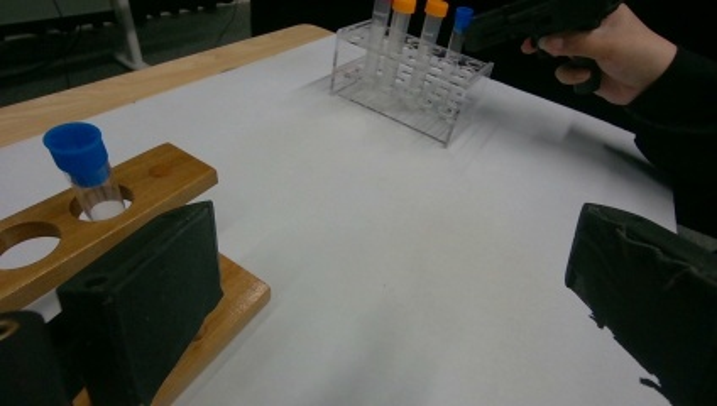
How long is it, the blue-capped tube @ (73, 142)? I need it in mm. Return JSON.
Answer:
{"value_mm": 39}
